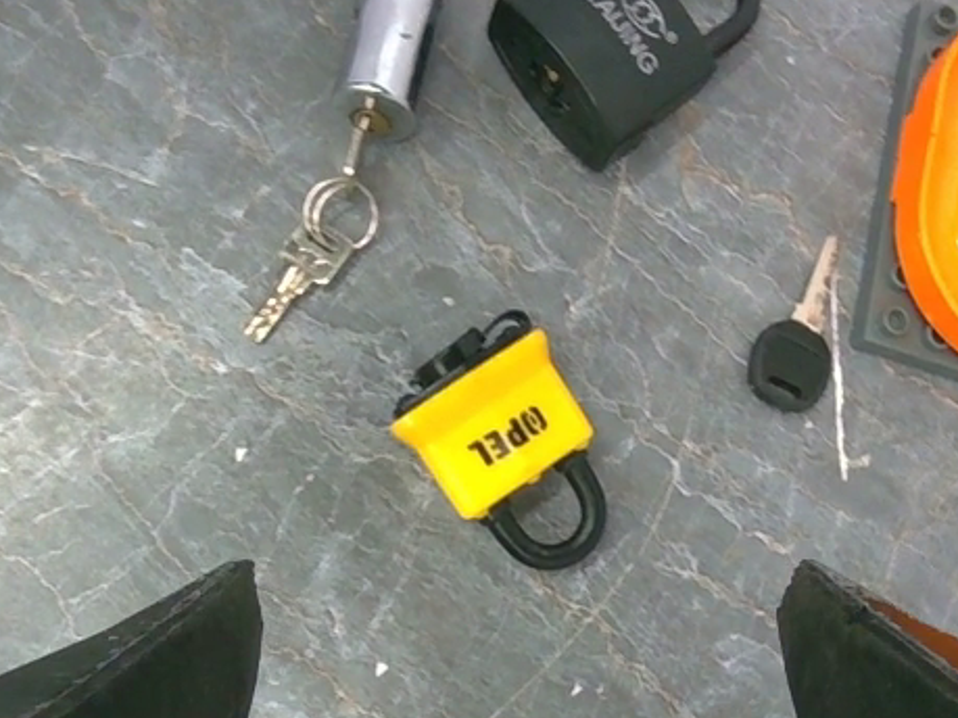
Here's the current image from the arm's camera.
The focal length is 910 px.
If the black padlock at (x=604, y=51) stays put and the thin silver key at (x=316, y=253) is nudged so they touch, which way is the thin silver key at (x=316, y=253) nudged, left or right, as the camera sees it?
right
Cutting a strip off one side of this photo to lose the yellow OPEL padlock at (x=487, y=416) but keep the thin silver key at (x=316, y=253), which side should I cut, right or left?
right
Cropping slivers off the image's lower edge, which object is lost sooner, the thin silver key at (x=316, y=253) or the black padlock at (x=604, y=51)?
the thin silver key
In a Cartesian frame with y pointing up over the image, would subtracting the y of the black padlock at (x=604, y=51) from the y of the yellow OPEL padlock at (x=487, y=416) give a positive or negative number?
negative
